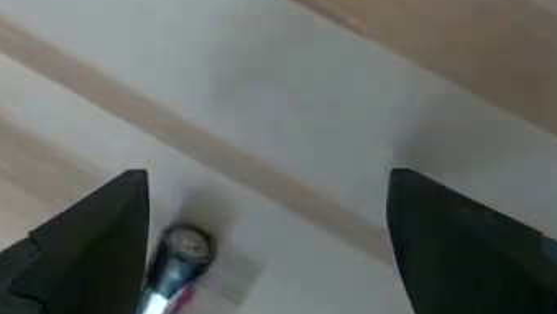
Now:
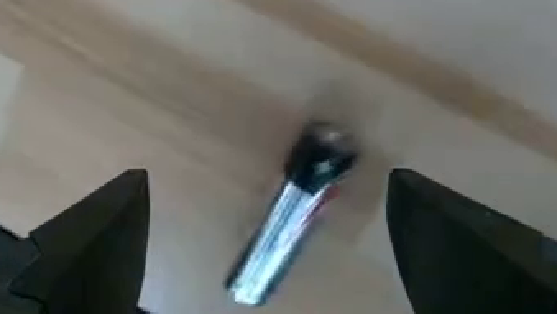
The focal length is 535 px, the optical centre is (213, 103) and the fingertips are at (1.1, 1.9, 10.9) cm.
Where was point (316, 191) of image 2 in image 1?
[172, 296]
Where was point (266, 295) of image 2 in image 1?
out of view
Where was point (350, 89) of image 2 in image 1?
[211, 195]
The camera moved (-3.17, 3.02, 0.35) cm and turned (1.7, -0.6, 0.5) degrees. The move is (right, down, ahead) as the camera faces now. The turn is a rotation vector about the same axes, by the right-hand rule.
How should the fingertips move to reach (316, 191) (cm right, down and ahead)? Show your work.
Match in image 1: (172, 296)
Lens distortion: small
Without the rotation = (172, 296) rotated by (-1.7, 0.6, -0.5) degrees = (179, 314)
Disparity in x = 179 − 316 = -137 px
Pixels from centre = 179 − 213 = -34 px
Depth = (focal length × move right − pixels from centre × move ahead) / disparity = (535 × (-3.17) − (-34) × 0.35) / (-137) = (-1695.95 − (-11.9)) / (-137) = -1684.05 / (-137) = 12.3 cm
Right of the camera = (x − centre x) × depth / focal length = (316 − 213) × 12.3 / 535 = 2.4 cm
Down from the camera = (y − centre y) × depth / focal length = (191 − 103) × 12.3 / 535 = 2.0 cm
Offset = (right, down, depth) − fingertips = (2.4, 2.0, 12.3) − (1.1, 1.9, 10.9) = (1.3, 0.1, 1.4) cm
Is that point where the fingertips would close? maybe
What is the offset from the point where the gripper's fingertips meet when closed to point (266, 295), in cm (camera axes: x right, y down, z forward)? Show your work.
Match in image 1: out of view, so can't triangulate
Estimated depth ≈ 14.2 cm
Right of the camera = (x − centre x) × depth / focal length = (266 − 213) × 14.2 / 535 = 1.4 cm
Down from the camera = (y − centre y) × depth / focal length = (295 − 103) × 14.2 / 535 = 5.1 cm
Offset = (right, down, depth) − fingertips = (1.4, 5.1, 14.2) − (1.1, 1.9, 10.9) = (0.3, 3.2, 3.3) cm
Is that point where the fingertips would close? no
